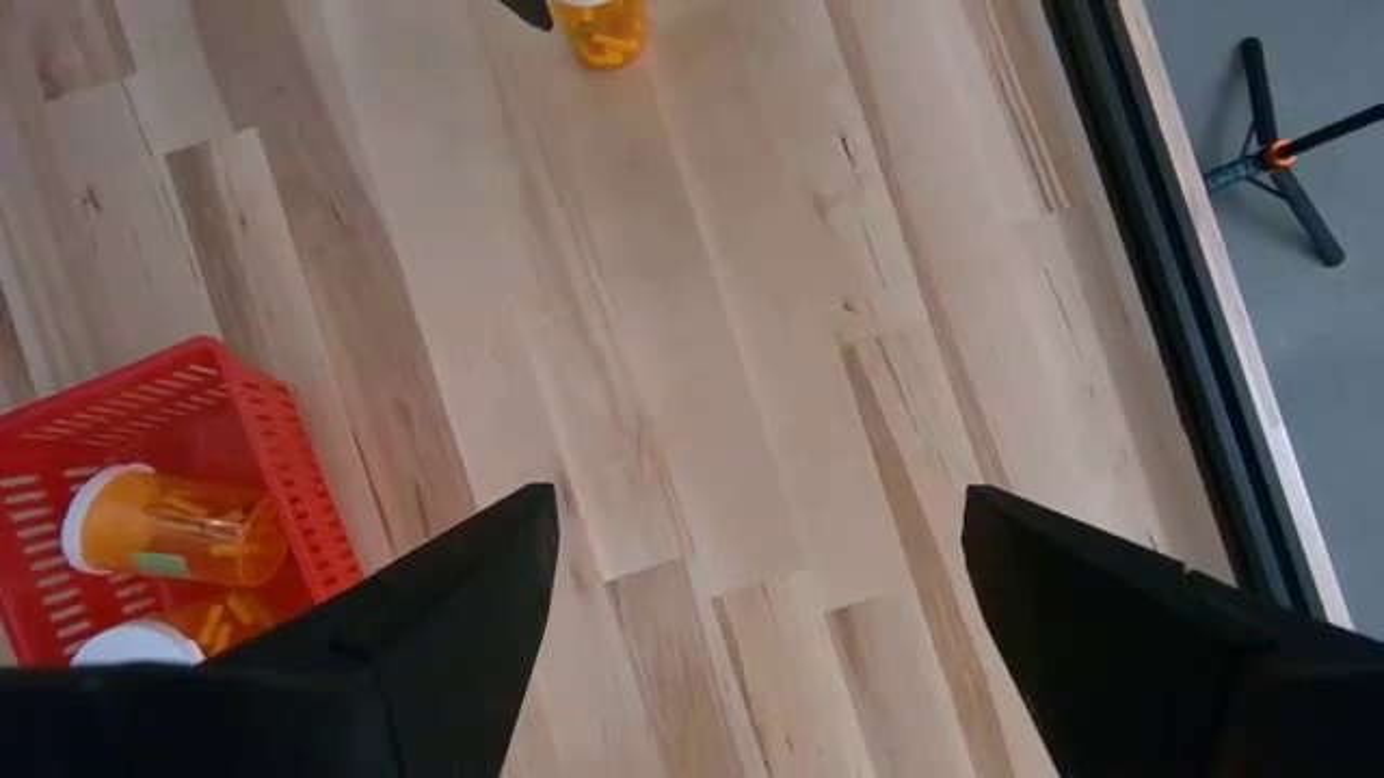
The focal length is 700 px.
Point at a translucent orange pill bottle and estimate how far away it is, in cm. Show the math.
Pixel: (613, 33)
Endpoints: (569, 34), (645, 34)
Size in pixels = 645 - 569 = 76 px
True size ≈ 3.4 cm
Depth = focal length × true size / size in pixels = 700 × 3.4 / 76 = 31.3 cm
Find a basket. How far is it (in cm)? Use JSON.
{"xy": [189, 413], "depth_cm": 31.2}
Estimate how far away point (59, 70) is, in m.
0.32
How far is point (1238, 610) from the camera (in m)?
0.07
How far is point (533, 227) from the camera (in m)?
0.32
